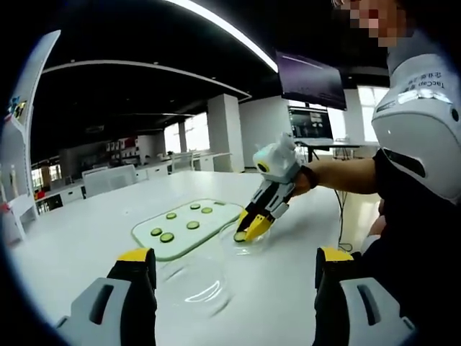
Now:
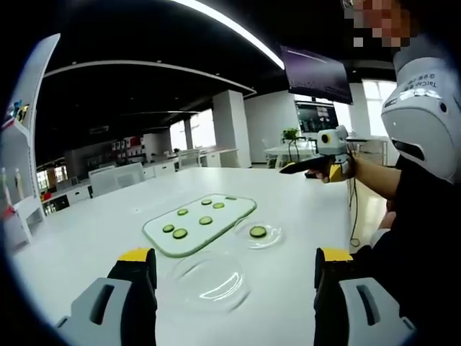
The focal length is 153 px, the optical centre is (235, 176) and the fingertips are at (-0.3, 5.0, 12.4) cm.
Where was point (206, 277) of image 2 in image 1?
[190, 281]
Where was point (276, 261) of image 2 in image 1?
[260, 267]
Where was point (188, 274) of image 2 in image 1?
[172, 278]
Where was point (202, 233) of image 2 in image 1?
[188, 238]
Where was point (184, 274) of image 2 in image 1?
[168, 279]
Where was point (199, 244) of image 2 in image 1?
[185, 249]
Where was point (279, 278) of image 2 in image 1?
[263, 284]
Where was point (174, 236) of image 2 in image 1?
[161, 239]
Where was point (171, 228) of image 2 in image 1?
[158, 231]
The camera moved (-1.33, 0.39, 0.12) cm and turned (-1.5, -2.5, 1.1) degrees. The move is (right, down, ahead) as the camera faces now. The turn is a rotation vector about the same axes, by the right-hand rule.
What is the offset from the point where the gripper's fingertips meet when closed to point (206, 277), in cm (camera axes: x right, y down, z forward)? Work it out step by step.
In image 1: (190, 281)
Lens distortion: too large to triangulate
Depth ~ 18.7 cm
Right of the camera ~ -4.2 cm
Down from the camera ~ 15.0 cm
Offset = (right, down, depth) - fingertips = (-4.2, 15.0, 18.7) - (-0.3, 5.0, 12.4) = (-3.9, 10.0, 6.3) cm
Between the fingers? no
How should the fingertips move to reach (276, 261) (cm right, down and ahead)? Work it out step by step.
In image 1: (260, 267)
Lens distortion: too large to triangulate
Depth ~ 20.6 cm
Right of the camera ~ 6.4 cm
Down from the camera ~ 13.3 cm
Offset = (right, down, depth) - fingertips = (6.4, 13.3, 20.6) - (-0.3, 5.0, 12.4) = (6.7, 8.3, 8.2) cm
Between the fingers? no
